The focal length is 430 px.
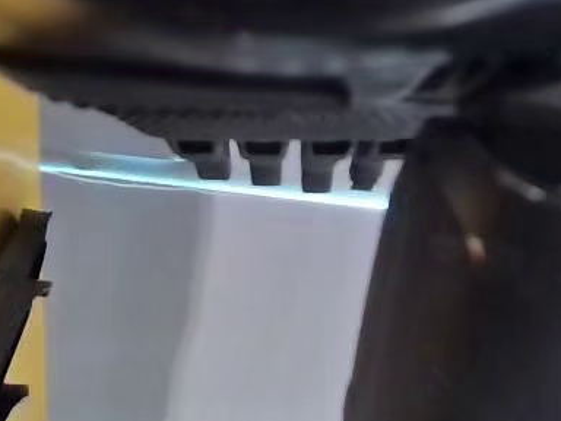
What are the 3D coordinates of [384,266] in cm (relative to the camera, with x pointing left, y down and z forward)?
(-1.5, 0.8, 6.1)

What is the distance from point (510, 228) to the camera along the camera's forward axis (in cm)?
4.5

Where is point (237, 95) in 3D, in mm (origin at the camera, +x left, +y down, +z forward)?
(6, -15, 59)

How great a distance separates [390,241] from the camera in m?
0.060

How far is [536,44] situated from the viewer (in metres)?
0.049

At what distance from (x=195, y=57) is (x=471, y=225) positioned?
0.037m

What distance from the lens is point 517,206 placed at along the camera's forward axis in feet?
0.146

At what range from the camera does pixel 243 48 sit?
0.051 m

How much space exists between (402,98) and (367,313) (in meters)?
0.032

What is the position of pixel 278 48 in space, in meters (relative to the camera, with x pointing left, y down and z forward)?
(0.000, -0.018, 0.051)

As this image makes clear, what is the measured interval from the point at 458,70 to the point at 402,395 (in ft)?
0.137

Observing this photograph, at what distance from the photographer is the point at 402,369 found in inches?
2.24

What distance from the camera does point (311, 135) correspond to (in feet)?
0.252

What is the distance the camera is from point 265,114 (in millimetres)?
66

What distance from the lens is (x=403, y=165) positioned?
0.193 feet

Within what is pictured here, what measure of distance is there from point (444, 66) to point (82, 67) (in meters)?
0.044
